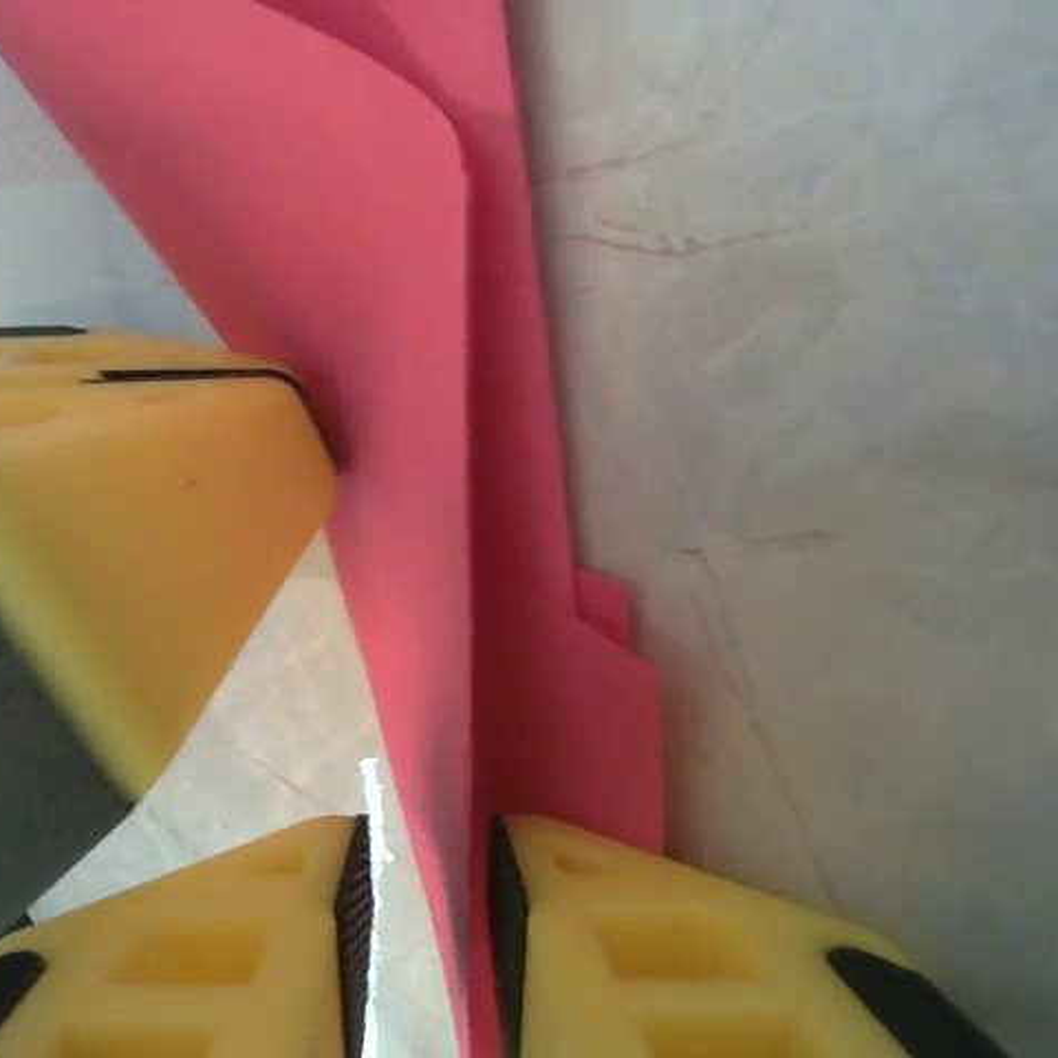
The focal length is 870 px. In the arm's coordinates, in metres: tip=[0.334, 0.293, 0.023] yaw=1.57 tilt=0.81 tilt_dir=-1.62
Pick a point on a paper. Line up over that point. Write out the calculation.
Paper: at (316, 159)
Going straight down, the gripper lands at: (452, 841)
Offset right in the picture: about -0.018 m
Offset up in the picture: about 0.069 m
Picture right, in the arm's axes = (cos(yaw), sin(yaw)) = (cos(1.57), sin(1.57)) = (0.001, 1.000)
Picture up, in the arm's axes = (-sin(yaw), cos(yaw)) = (-1.000, 0.001)
Move = offset right * picture right + offset up * picture up = -0.018 * (0.001, 1.000) + 0.069 * (-1.000, 0.001) = (-0.069, -0.018) m
New position = tip + move = (0.334, 0.293) + (-0.069, -0.018) = (0.265, 0.275) m
Length of the move = sqrt((-0.069)^2 + (-0.018)^2) = 0.071 m
Already lined up (within 0.02 m)? 0.071 >= 0.02, so no
